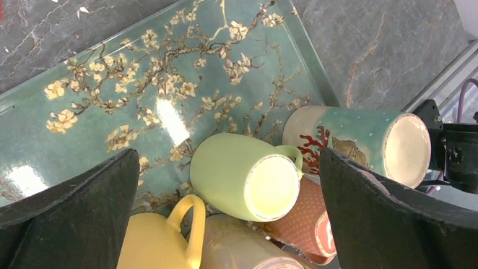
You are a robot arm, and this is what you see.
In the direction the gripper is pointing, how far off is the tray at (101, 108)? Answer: 0.116 m ahead.
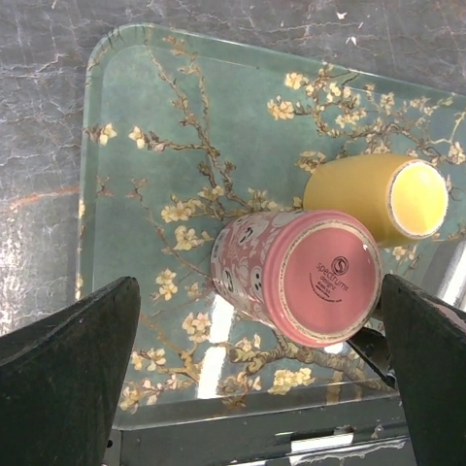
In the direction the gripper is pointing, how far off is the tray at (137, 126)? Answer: 0.188 m ahead.
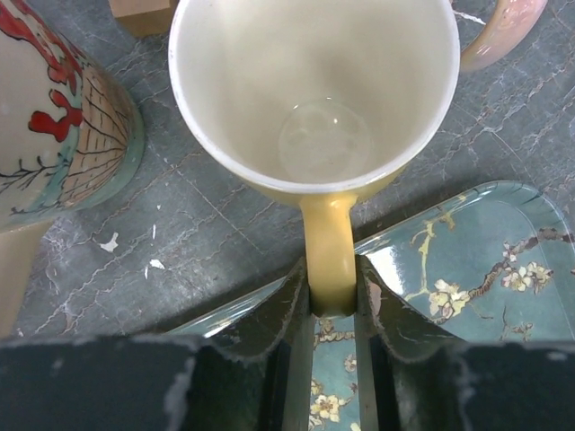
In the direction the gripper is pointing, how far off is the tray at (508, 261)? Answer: 0.046 m ahead.
